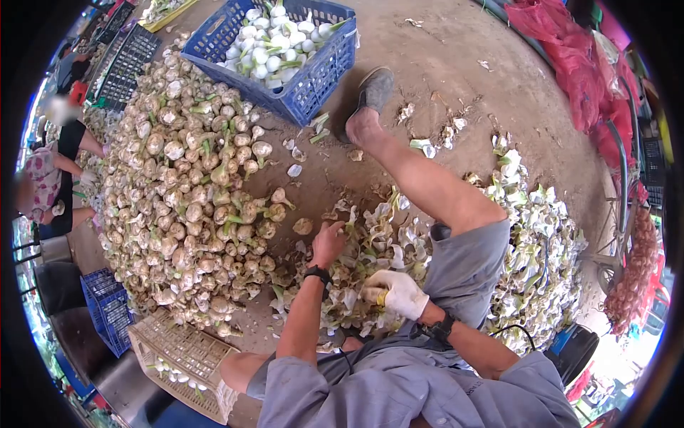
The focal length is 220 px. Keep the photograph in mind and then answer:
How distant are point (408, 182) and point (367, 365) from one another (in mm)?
402

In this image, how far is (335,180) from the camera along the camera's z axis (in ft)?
2.137

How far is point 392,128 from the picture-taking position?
0.623m

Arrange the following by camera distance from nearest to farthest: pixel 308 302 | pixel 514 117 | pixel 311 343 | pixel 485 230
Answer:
pixel 485 230 < pixel 311 343 < pixel 308 302 < pixel 514 117

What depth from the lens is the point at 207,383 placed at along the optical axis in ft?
1.605

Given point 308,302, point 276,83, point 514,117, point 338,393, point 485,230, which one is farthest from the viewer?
point 514,117

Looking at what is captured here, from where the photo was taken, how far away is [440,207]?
40.8cm

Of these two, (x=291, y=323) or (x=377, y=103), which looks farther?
(x=377, y=103)

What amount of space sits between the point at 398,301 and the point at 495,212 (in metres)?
0.232

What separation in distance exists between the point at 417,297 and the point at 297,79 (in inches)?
18.74

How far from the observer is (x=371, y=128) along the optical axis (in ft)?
1.709

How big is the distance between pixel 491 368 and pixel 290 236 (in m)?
0.641

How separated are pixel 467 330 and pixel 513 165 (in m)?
0.605

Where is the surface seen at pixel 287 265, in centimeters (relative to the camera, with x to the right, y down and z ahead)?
(-19.0, 14.6, 67.8)

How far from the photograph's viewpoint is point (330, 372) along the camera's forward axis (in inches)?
17.36

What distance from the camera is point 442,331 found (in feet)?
1.078

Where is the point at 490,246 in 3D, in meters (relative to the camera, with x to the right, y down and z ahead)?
(0.245, 0.045, 0.314)

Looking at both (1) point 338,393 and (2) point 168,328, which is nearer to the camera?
(1) point 338,393

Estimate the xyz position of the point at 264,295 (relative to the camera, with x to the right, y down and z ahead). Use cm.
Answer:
(-29.2, 26.9, 71.0)

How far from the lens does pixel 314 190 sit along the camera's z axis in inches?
25.76

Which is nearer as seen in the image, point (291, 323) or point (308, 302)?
point (291, 323)

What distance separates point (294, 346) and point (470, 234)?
378mm

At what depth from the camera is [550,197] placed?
0.602 m
